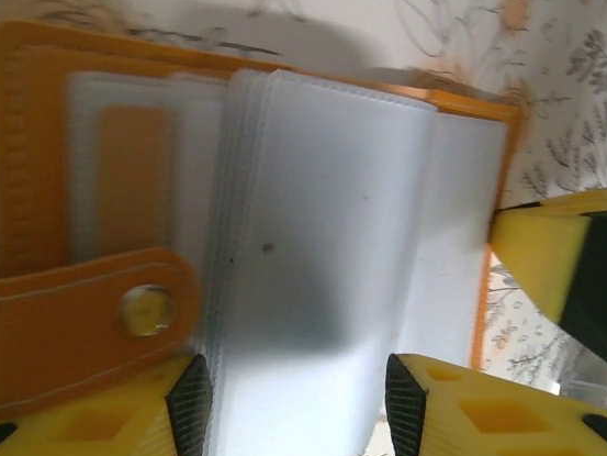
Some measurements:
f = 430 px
Q: Length of the straight line joining pixel (240, 359) and pixel (405, 113)? (Unit: inches) Number only.
A: 2.8
Q: Length of the straight line joining pixel (153, 6) and pixel (268, 414)? (Unit: inches) Number only.
A: 3.7
Q: Length of the straight line joining pixel (58, 32) and pixel (42, 274)? (Unit: inches) Number only.
A: 1.6
Q: What's the distance to pixel (285, 253) from the camera position? (Unit: inches) Number only.
A: 3.8
Q: In this picture, how far from the camera is pixel (240, 359)? (Unit: inches) Number only.
A: 3.9
Q: Of pixel (268, 414) and pixel (153, 6), is the latter farther from the camera? Return a boolean.
A: false
Q: Find the depth of pixel (405, 113). (Unit: inches) Number only.
A: 4.1
Q: Report the depth value at pixel (42, 274). (Unit: inches) Number only.
A: 2.7
